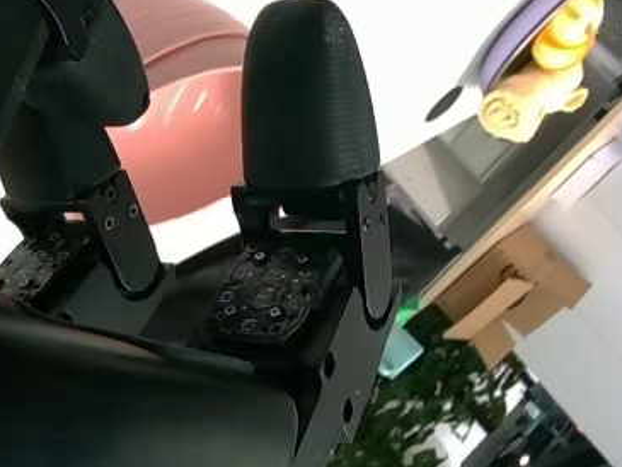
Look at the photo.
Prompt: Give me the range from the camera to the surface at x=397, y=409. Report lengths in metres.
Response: 3.892 m.

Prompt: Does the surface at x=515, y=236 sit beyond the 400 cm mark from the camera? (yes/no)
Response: no

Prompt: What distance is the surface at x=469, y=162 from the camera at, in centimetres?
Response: Approximately 207.7 cm.

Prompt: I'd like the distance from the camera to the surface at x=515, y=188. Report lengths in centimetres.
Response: About 200.9 cm from the camera.

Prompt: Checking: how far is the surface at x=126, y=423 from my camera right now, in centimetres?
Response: It's roughly 6.8 cm from the lens.

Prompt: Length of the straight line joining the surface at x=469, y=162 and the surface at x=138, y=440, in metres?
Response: About 2.085 m apart.

